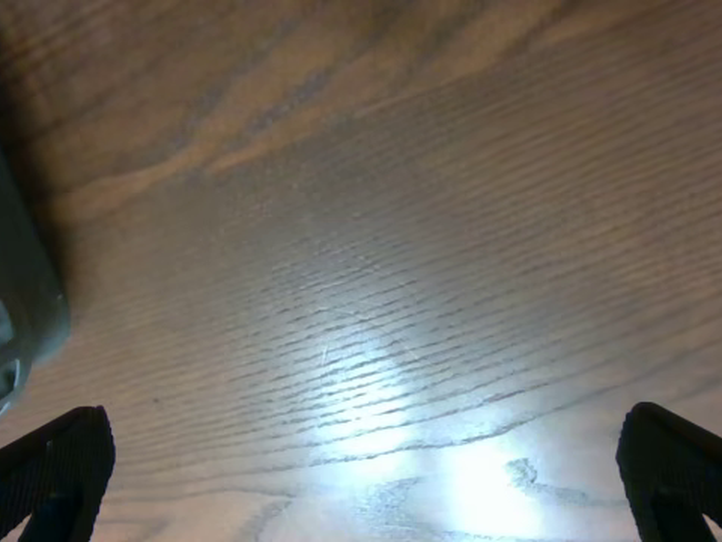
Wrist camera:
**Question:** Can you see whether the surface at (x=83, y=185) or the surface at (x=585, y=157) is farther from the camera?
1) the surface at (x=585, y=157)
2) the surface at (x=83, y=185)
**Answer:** 2)

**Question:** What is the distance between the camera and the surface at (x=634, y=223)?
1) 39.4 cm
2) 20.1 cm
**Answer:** 2)

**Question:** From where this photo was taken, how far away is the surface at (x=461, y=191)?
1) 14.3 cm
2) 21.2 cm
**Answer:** 2)

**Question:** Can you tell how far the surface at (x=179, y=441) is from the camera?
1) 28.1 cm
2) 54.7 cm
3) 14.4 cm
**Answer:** 1)

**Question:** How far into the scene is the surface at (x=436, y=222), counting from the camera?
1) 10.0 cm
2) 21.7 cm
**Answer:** 2)

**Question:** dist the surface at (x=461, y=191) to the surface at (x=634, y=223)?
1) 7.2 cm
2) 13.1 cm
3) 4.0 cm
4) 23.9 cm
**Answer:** 1)

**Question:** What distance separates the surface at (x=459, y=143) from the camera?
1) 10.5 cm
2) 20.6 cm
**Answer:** 2)

